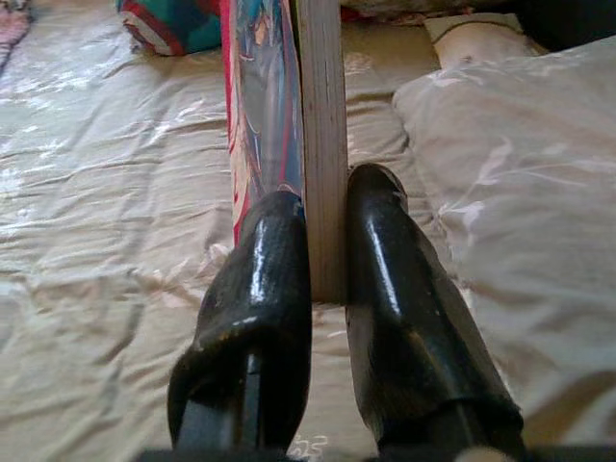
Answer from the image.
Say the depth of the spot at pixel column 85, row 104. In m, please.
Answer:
0.772 m
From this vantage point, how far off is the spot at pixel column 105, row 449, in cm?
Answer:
36.4 cm
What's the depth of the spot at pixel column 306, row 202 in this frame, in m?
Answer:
0.084 m
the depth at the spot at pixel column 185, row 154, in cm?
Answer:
65.5 cm
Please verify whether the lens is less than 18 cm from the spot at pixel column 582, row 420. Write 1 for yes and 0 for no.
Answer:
0
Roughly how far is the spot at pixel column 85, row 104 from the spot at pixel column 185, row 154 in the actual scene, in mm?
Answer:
292 mm
